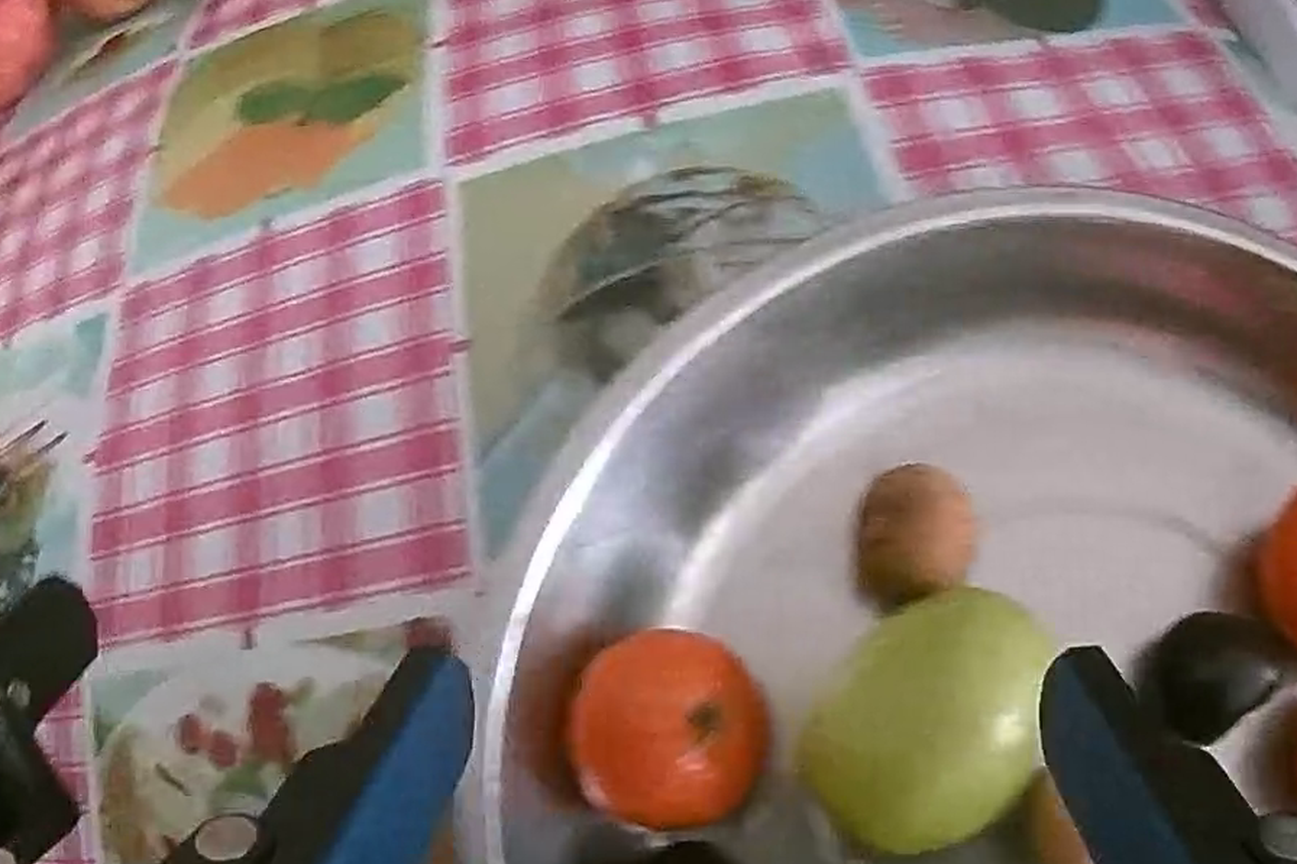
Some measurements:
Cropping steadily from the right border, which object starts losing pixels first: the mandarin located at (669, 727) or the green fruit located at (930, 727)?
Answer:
the green fruit
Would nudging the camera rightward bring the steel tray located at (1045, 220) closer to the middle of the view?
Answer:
yes
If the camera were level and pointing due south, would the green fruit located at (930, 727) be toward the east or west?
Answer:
west
